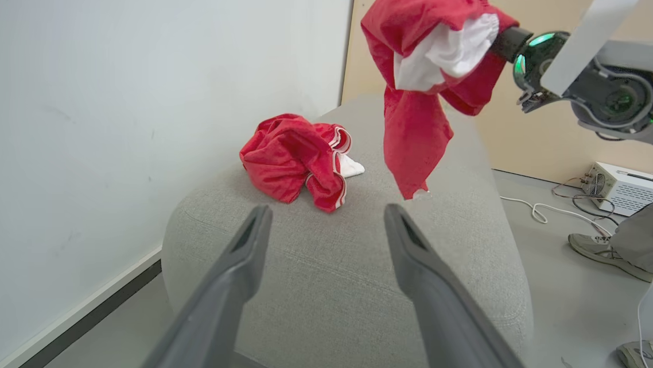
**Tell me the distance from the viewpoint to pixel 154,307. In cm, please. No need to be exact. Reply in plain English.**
Along the camera's viewing axis, pixel 154,307 is 62 cm out.

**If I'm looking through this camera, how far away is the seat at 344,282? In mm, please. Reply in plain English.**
Seen from the camera, the seat at 344,282 lies at a depth of 345 mm.

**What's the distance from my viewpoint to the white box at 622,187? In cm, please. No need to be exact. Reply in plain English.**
From the viewpoint of this photo, the white box at 622,187 is 112 cm away.

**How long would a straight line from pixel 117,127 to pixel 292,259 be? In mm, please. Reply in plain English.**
Straight-line distance, pixel 117,127 to pixel 292,259: 444 mm.

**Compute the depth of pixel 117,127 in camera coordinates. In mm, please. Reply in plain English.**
From the lens, pixel 117,127 is about 523 mm away.

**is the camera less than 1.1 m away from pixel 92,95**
Yes

